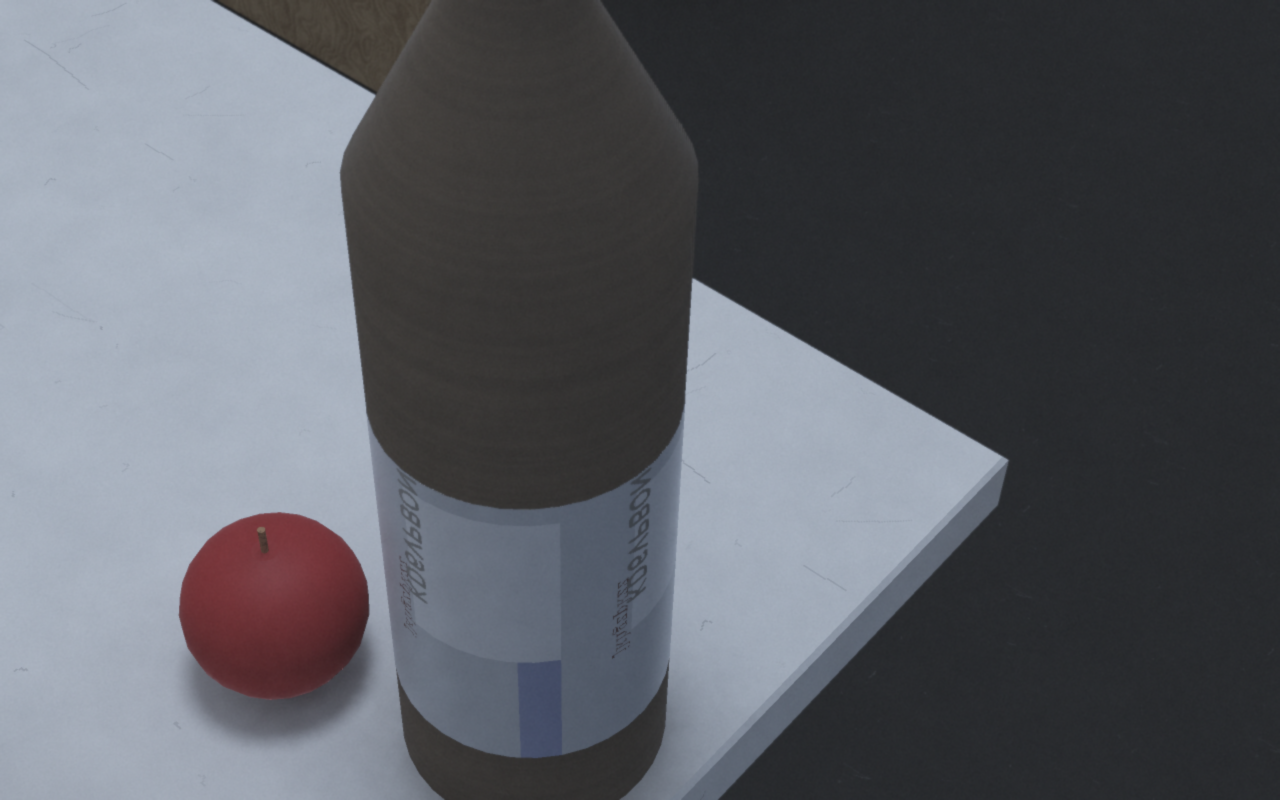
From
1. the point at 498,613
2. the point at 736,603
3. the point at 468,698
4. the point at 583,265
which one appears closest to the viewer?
the point at 583,265

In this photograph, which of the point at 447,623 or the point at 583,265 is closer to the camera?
the point at 583,265

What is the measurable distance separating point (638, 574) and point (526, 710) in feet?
0.192

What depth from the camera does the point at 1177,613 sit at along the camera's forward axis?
5.126ft

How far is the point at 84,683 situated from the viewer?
63.3 centimetres

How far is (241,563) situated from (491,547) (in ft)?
0.436

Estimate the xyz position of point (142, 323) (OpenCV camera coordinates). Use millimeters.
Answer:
(-200, -31, 755)

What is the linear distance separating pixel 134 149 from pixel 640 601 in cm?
40.4

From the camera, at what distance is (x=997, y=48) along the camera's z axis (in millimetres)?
2115

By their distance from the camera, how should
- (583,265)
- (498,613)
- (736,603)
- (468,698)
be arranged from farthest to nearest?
1. (736,603)
2. (468,698)
3. (498,613)
4. (583,265)

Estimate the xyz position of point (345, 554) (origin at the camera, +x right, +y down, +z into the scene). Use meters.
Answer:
(-0.096, 0.051, 0.615)

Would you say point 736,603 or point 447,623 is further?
point 736,603

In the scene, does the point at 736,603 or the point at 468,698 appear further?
the point at 736,603

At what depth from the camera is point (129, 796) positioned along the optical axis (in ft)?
1.980

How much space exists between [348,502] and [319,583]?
94mm

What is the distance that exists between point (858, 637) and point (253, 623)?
0.218 metres

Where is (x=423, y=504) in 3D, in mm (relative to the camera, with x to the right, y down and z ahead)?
(-57, 28, 499)

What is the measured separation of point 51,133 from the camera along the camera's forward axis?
0.838 metres

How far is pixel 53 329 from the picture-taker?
0.751m

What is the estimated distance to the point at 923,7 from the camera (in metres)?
2.167

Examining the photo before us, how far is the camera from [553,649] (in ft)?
1.747

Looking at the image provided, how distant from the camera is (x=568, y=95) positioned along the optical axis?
42.2cm
